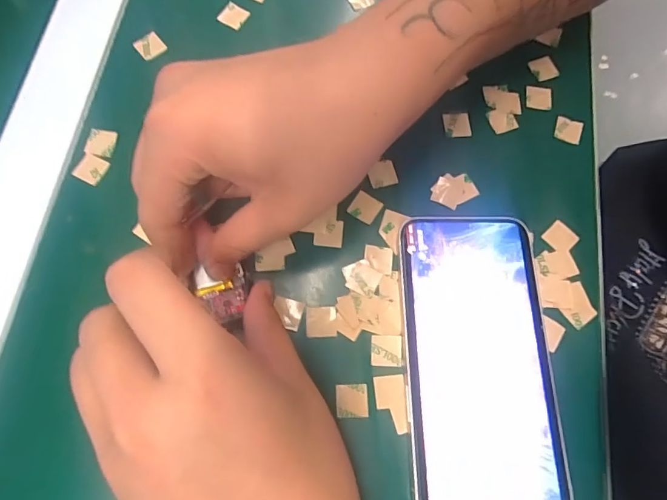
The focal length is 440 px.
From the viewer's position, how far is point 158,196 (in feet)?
0.553

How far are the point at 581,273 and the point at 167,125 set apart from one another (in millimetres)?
216

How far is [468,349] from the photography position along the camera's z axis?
21.7 centimetres

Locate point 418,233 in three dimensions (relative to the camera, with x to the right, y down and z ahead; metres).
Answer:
(0.045, -0.008, 0.232)

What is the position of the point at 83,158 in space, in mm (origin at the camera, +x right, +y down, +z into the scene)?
(-139, -51, 244)

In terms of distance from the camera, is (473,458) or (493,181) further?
(493,181)

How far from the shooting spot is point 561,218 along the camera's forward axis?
0.247 meters

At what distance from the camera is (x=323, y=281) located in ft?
0.755

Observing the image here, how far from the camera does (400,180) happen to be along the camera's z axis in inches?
9.77

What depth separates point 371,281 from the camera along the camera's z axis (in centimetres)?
22.9

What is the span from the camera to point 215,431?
0.134m

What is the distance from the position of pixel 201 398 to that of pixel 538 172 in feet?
0.719

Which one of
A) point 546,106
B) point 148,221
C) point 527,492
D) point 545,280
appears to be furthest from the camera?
point 546,106

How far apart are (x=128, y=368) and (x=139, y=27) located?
0.225 m

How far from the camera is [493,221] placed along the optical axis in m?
0.237

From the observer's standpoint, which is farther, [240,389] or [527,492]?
[527,492]

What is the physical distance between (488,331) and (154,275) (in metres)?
0.159

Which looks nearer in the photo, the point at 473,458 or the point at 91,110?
the point at 473,458

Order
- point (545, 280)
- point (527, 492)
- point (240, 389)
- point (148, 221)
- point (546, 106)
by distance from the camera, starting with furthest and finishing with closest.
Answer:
point (546, 106)
point (545, 280)
point (527, 492)
point (148, 221)
point (240, 389)

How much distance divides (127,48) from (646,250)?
13.11 inches

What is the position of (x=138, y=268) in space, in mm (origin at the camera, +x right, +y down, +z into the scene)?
(-65, 6, 146)

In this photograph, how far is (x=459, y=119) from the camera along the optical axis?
0.261 m

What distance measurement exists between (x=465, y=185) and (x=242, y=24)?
17.1cm
